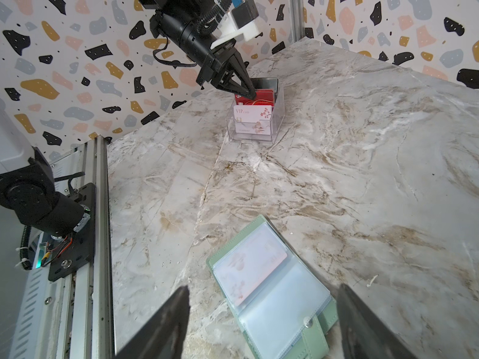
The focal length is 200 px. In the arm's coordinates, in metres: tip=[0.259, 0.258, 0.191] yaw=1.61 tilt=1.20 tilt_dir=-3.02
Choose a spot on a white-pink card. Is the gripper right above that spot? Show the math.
White-pink card: pixel (253, 263)
Spot straight below the gripper: (293, 338)
Gap right in the image ~ -0.045 m
Gap up in the image ~ 0.077 m
Image right, in the arm's axes = (cos(yaw), sin(yaw)) = (cos(1.61), sin(1.61)) = (-0.039, 0.999)
Image up, in the arm's axes = (-sin(yaw), cos(yaw)) = (-0.999, -0.039)
Move = gap right * image right + gap up * image up = -0.045 * (-0.039, 0.999) + 0.077 * (-0.999, -0.039) = (-0.075, -0.048) m
Goal = tip + move = (0.259, 0.258) + (-0.075, -0.048) = (0.184, 0.210) m
Length of the move = sqrt((-0.075)**2 + (-0.048)**2) = 0.089 m
Lined up (within 0.02 m)? 0.089 >= 0.02, so no
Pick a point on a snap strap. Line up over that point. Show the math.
Snap strap: pixel (311, 333)
Spot straight below the gripper: (293, 338)
Gap right in the image ~ 0.019 m
Gap up in the image ~ 0.002 m
Image right, in the arm's axes = (cos(yaw), sin(yaw)) = (cos(1.61), sin(1.61)) = (-0.039, 0.999)
Image up, in the arm's axes = (-sin(yaw), cos(yaw)) = (-0.999, -0.039)
Move = gap right * image right + gap up * image up = 0.019 * (-0.039, 0.999) + 0.002 * (-0.999, -0.039) = (-0.003, 0.019) m
Goal = tip + move = (0.259, 0.258) + (-0.003, 0.019) = (0.256, 0.277) m
Length of the move = sqrt((-0.003)**2 + 0.019**2) = 0.019 m
Lined up before the move (within 0.02 m)? 0.019 < 0.02, so yes
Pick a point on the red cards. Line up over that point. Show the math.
Red cards: pixel (264, 95)
Spot straight below the gripper: (293, 338)
Gap right in the image ~ -0.014 m
Gap up in the image ~ 0.373 m
Image right, in the arm's axes = (cos(yaw), sin(yaw)) = (cos(1.61), sin(1.61)) = (-0.039, 0.999)
Image up, in the arm's axes = (-sin(yaw), cos(yaw)) = (-0.999, -0.039)
Move = gap right * image right + gap up * image up = -0.014 * (-0.039, 0.999) + 0.373 * (-0.999, -0.039) = (-0.372, -0.029) m
Goal = tip + move = (0.259, 0.258) + (-0.372, -0.029) = (-0.113, 0.229) m
Length of the move = sqrt((-0.372)**2 + (-0.029)**2) = 0.373 m
Lined up before the move (within 0.02 m)? 0.373 >= 0.02, so no
